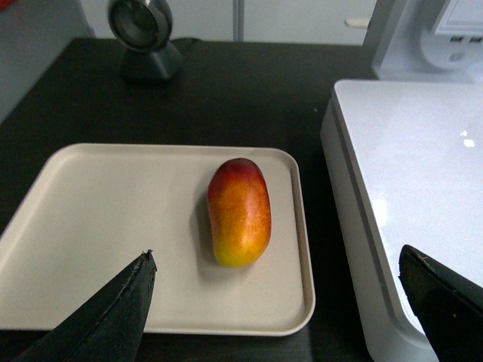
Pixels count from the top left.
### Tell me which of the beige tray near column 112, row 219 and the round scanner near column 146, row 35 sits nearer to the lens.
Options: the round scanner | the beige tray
the beige tray

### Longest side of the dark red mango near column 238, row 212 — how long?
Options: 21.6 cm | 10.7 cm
10.7 cm

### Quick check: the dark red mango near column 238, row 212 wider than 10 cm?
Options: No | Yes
No

